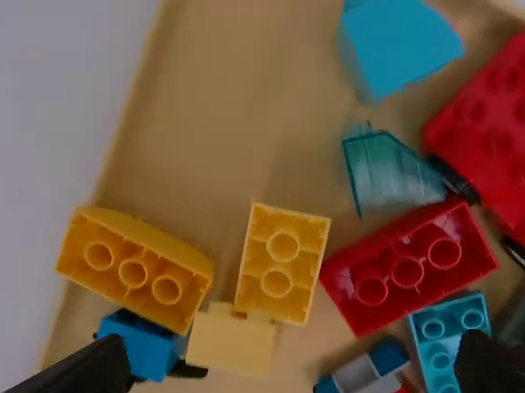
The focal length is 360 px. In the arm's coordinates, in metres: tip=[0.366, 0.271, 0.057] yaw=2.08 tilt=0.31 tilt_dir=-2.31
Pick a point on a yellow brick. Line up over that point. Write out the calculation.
Yellow brick: at (282, 265)
Spot straight below the gripper: (307, 278)
Offset right in the picture ≈ -0.010 m
Offset up in the picture ≈ 0.006 m
Picture right, in the arm's axes = (cos(yaw), sin(yaw)) = (cos(2.08), sin(2.08)) = (-0.487, 0.873)
Picture up, in the arm's axes = (-sin(yaw), cos(yaw)) = (-0.873, -0.487)
Move = offset right × picture right + offset up × picture up = -0.010 × (-0.487, 0.873) + 0.006 × (-0.873, -0.487) = (0.000, -0.012) m
New position = tip + move = (0.366, 0.271) + (0.000, -0.012) = (0.366, 0.259) m
Distance to move = √(0.000² + (-0.012)²) = 0.012 m
Lined up to begin with (within 0.02 m)? 0.012 < 0.02, so yes
